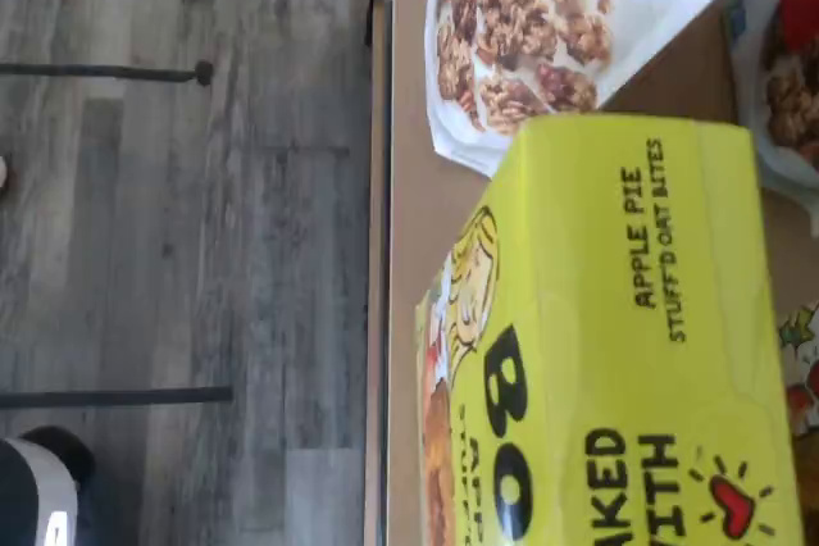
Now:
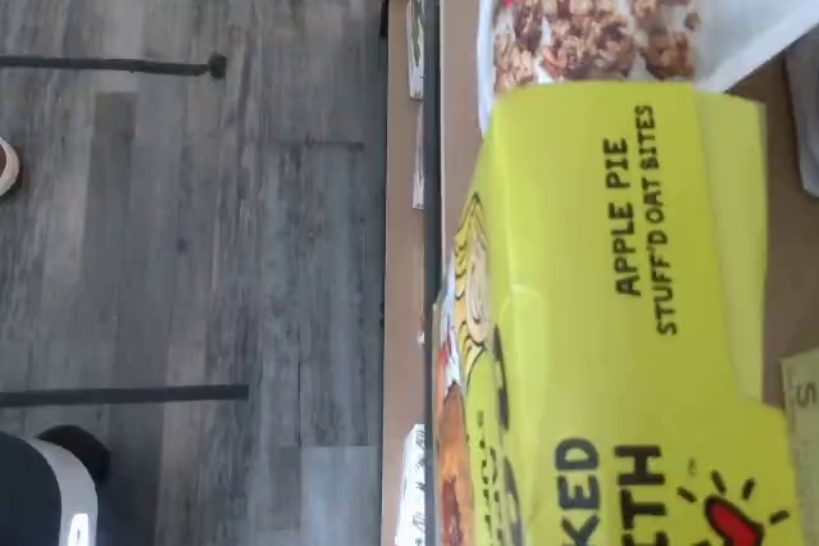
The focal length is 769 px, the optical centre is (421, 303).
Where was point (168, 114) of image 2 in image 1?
[155, 120]
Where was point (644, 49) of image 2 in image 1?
[564, 33]
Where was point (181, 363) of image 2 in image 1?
[166, 366]
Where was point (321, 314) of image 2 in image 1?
[305, 317]
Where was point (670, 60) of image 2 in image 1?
[588, 44]
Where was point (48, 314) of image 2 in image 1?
[33, 318]
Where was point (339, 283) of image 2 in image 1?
[323, 287]
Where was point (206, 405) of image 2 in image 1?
[191, 408]
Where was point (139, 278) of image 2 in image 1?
[124, 282]
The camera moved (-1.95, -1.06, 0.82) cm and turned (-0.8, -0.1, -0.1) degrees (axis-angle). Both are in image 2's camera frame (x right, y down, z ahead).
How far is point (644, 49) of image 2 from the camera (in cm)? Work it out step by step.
Same point in image 1: (564, 33)
Lens distortion: small
Without the rotation = (564, 33) rotated by (0.8, 0.1, 0.1) degrees = (567, 21)
Shift in x = 567 - 644 = -77 px
Pixels from centre = 567 - 421 = 146 px
Depth = (focal length · move right - pixels from centre · move ahead) / shift = (769 · (-1.95) - 146 · 0.82) / (-77) = (-1499.55 - 119.72) / (-77) = -1619.27 / (-77) = 21.0 cm
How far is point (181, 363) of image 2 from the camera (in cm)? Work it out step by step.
Same point in image 1: (166, 366)
Lens distortion: small
Without the rotation = (166, 366) rotated by (0.8, 0.1, 0.1) degrees = (168, 355)
Shift in x = 168 - 181 = -13 px
Pixels from centre = 168 - 421 = -253 px
Depth = (focal length · move right - pixels from centre · move ahead) / shift = (769 · (-1.95) - (-253) · 0.82) / (-13) = (-1499.55 - (-207.46)) / (-13) = -1292.09 / (-13) = 99.4 cm
